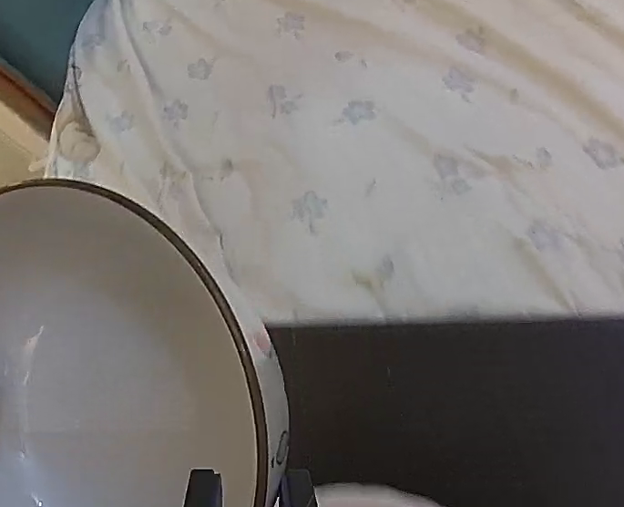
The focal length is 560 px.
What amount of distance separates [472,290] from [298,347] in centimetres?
10.3

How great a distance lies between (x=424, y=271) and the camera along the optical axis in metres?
0.313

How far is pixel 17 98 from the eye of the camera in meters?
0.454

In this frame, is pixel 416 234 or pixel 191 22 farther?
pixel 191 22

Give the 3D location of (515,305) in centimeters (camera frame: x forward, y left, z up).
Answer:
(28.9, -11.0, -2.5)

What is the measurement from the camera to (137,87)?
1.437 ft

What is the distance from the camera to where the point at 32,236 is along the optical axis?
12.3 centimetres

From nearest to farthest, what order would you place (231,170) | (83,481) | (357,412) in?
(83,481) < (357,412) < (231,170)

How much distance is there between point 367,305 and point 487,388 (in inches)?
3.23

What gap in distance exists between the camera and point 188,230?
372 millimetres

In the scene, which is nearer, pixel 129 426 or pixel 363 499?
pixel 129 426

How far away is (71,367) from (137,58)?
380mm

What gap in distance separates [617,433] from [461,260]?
0.417ft

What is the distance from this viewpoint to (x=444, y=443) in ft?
0.876

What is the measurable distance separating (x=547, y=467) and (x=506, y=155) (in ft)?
0.600

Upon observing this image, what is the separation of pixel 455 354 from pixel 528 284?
57 millimetres

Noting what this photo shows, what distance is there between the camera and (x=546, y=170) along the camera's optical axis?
31.7 centimetres

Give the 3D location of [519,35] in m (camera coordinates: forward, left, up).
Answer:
(0.356, -0.147, 0.157)

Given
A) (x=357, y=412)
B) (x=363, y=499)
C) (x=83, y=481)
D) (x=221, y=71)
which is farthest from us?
(x=221, y=71)

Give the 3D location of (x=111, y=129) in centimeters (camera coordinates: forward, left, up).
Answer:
(42.8, 15.9, 10.4)

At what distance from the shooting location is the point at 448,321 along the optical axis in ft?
0.968

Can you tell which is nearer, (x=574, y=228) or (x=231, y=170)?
(x=574, y=228)

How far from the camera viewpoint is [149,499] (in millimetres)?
134
